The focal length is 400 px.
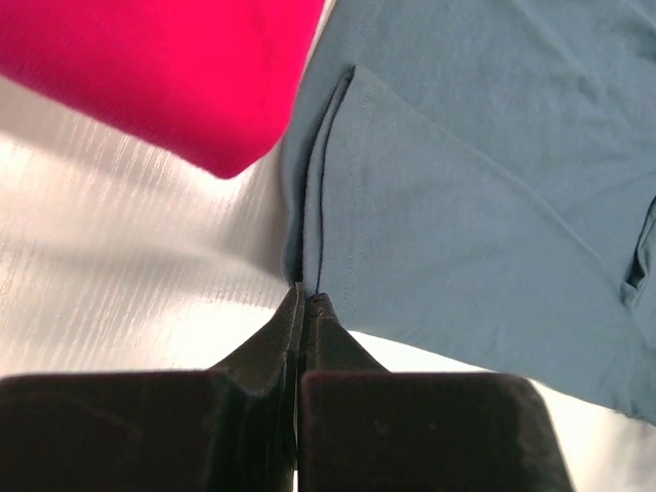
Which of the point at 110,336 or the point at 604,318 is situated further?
the point at 604,318

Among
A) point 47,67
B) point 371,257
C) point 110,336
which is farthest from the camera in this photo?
point 371,257

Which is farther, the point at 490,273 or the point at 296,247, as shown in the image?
the point at 490,273

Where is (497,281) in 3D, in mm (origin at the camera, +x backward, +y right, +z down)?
(-283, 118, 22)

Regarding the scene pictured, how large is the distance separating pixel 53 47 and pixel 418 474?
76 millimetres

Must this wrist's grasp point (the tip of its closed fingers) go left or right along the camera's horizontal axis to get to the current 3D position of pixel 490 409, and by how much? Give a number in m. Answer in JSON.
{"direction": "right", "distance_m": 0.019}

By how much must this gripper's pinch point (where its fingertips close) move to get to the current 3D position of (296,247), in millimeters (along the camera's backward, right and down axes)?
(-36, -9, -20)

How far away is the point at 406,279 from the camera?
227mm

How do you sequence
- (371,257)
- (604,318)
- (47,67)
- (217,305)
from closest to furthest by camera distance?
(47,67)
(217,305)
(371,257)
(604,318)

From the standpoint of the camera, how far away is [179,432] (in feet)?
0.102

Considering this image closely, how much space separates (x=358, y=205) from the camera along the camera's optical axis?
0.653 ft

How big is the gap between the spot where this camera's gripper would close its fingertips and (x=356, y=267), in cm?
5.9

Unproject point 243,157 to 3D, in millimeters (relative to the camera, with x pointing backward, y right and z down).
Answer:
(-147, -32, -34)

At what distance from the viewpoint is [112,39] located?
63 millimetres

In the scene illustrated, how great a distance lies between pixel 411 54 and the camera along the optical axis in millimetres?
210

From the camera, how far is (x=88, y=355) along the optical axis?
15.9cm

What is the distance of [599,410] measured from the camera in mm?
432

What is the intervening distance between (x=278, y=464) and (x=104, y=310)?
12.5 centimetres

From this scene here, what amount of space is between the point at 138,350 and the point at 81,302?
0.031 m

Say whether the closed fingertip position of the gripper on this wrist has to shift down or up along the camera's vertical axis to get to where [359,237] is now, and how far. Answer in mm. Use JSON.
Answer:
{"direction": "up", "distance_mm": 26}

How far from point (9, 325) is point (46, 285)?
0.059 ft

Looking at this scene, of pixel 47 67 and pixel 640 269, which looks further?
pixel 640 269

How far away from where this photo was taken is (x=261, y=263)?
0.192m

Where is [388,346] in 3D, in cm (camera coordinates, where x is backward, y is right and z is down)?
(-24.1, 3.5, 5.8)

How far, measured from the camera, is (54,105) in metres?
0.140

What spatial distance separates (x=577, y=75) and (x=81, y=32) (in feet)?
1.075

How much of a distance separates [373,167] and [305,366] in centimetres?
13.9
